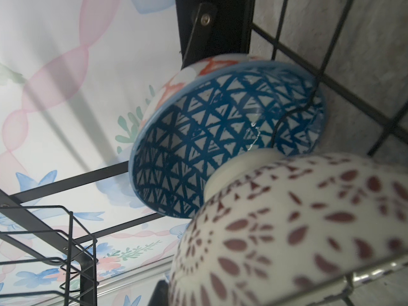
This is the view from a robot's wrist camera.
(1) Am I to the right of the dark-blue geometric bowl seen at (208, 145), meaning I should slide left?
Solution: no
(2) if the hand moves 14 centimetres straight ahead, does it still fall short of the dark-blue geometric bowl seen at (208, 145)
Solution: no
